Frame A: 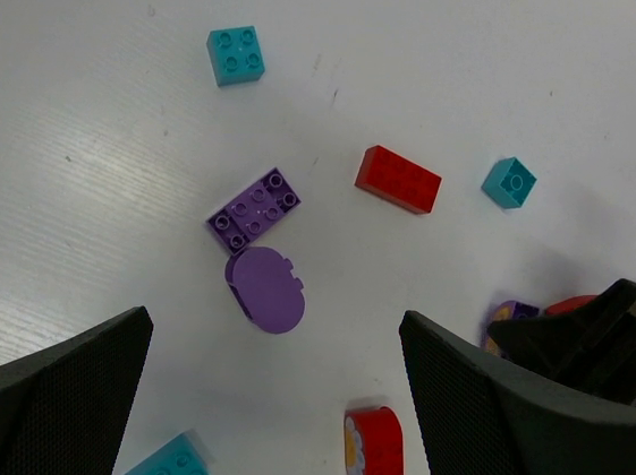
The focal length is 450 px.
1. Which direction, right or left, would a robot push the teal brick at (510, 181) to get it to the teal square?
left
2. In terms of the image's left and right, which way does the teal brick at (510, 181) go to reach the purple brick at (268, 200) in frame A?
left
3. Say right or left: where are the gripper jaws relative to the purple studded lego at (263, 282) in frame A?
right
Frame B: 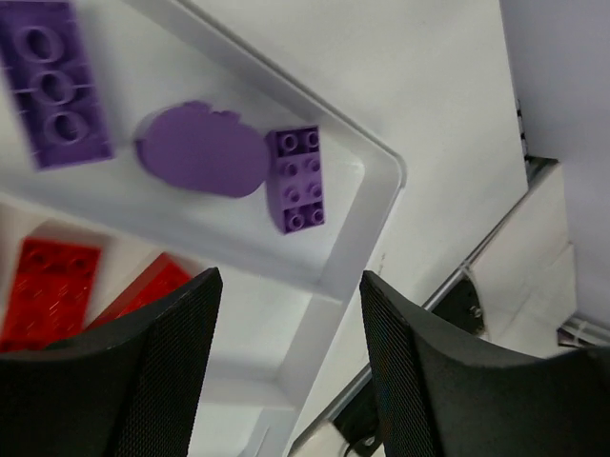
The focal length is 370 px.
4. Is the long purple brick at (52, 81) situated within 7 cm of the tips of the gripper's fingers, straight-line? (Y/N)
N
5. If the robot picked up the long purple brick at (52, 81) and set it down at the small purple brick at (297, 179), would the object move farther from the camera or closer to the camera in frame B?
farther
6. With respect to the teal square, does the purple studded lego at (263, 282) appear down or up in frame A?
down
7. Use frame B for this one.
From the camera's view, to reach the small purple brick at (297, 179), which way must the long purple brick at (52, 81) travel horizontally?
right
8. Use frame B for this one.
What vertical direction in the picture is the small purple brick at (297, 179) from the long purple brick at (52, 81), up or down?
down
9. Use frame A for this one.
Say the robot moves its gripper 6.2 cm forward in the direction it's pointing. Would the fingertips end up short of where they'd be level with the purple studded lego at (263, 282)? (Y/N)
Y
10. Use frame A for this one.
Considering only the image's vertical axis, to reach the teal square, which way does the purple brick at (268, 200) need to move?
up
